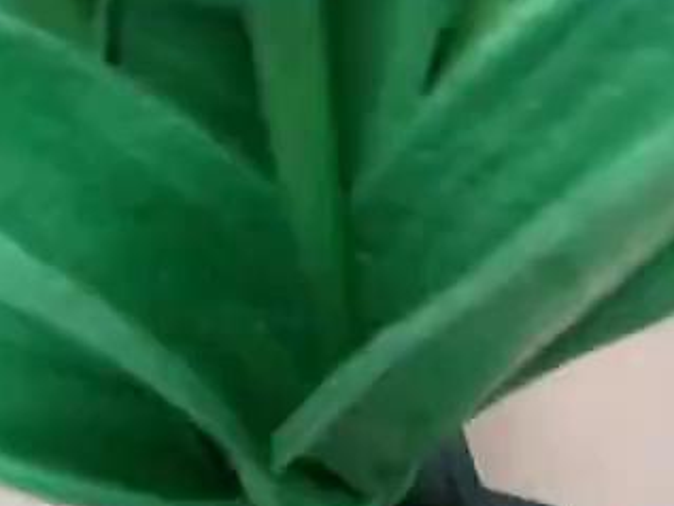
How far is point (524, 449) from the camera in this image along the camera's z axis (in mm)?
472

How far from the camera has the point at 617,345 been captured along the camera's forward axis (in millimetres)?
513

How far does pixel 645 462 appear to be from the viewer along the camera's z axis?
0.478 metres

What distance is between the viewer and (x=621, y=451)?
1.572 feet
